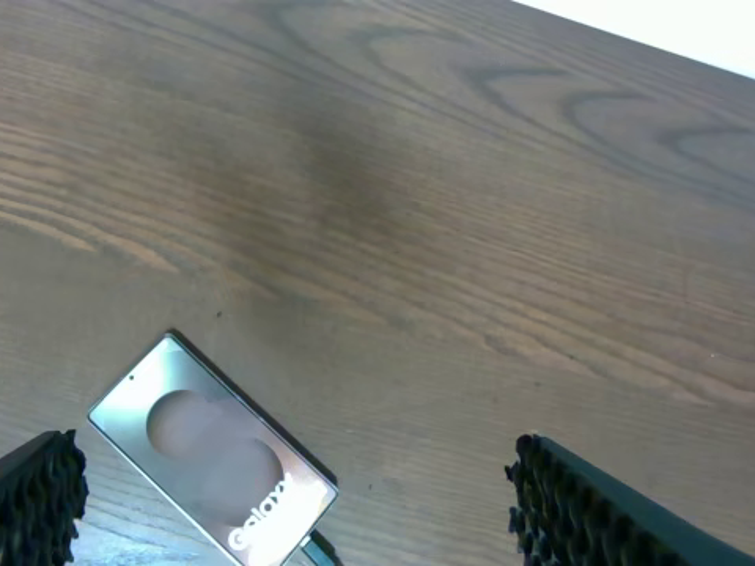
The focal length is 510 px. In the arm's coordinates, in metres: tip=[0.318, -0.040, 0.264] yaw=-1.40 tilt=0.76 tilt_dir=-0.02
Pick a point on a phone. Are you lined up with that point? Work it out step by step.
Phone: pixel (227, 464)
Spot straight below the gripper: (236, 442)
Error right in the image: about -0.006 m
Error up in the image: about -0.014 m
Image right, in the arm's axes = (cos(yaw), sin(yaw)) = (cos(-1.40), sin(-1.40)) = (0.170, -0.985)
Image up, in the arm's axes = (-sin(yaw), cos(yaw)) = (0.985, 0.170)
Move = error right * image right + error up * image up = -0.006 * (0.170, -0.985) + (-0.014) * (0.985, 0.170) = (-0.015, 0.004) m
Goal = tip + move = (0.318, -0.040) + (-0.015, 0.004) = (0.303, -0.036) m
Distance to move = sqrt((-0.015)^2 + 0.004^2) = 0.016 m
Lined up (within 0.02 m)? 0.016 < 0.02, so yes
